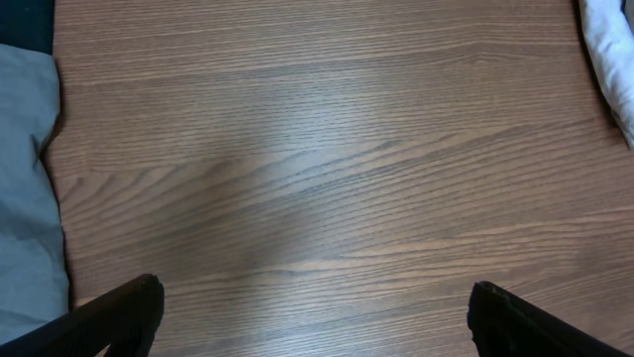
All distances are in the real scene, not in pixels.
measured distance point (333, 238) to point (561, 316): 12.5 in
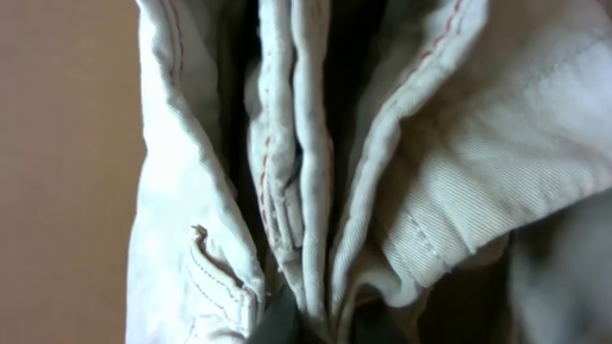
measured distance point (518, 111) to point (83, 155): 10.9 in
